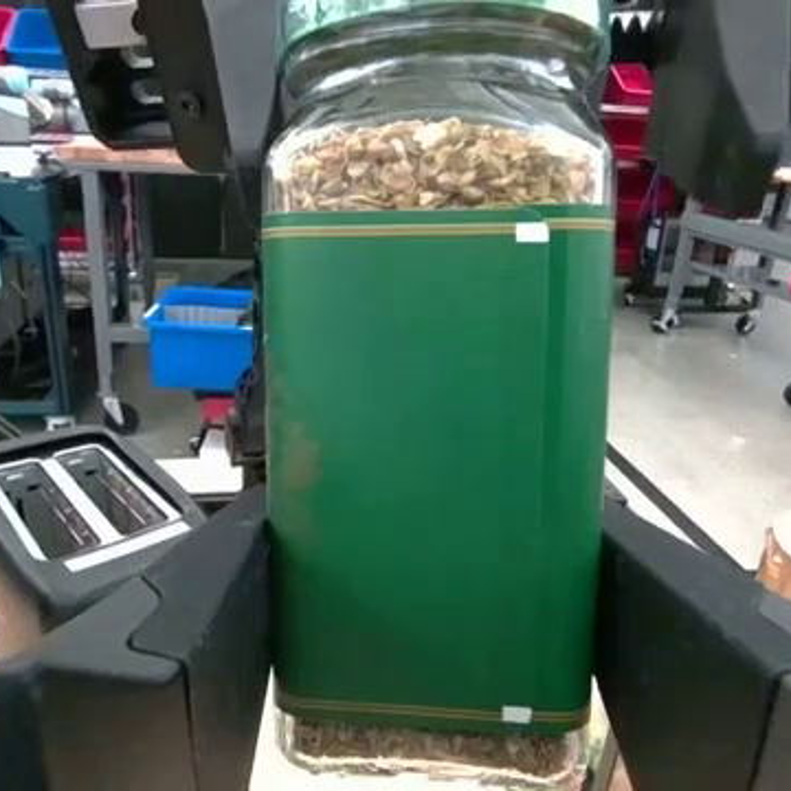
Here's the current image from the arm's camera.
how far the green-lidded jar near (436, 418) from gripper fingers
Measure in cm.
around 3.1 cm
